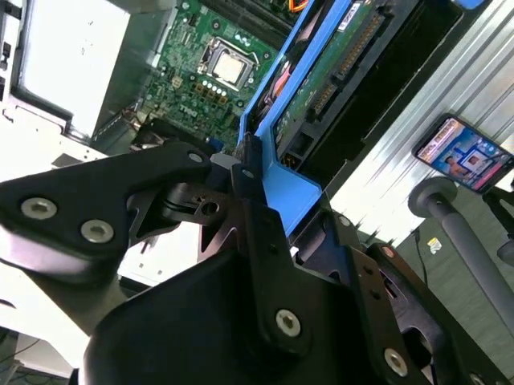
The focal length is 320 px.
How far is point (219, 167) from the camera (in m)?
0.12
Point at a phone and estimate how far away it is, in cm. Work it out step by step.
Location: (454, 148)
Opposite edges: (450, 178), (479, 133)
Apparent size = √((479 − 450)² + (178 − 133)²) = 54 px
Real size ≈ 8.0 cm
Depth = focal length × real size ÷ apparent size = 320 × 8.0 ÷ 54 = 47.4 cm
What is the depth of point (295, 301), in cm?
7.2
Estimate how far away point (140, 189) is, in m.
0.09
